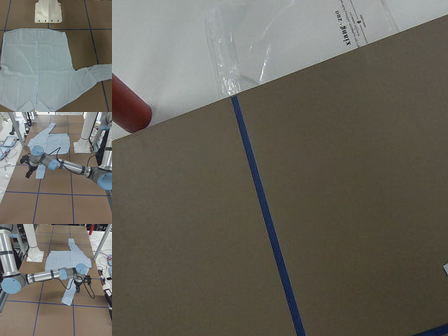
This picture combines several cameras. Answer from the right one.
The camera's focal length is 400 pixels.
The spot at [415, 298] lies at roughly 452 millimetres from the camera.
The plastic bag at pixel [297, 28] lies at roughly 745 millimetres from the camera.
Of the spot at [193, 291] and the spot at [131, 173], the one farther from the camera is the spot at [131, 173].
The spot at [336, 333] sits 459 millimetres from the camera.
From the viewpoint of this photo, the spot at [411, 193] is 494 millimetres away.
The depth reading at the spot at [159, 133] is 612 millimetres.
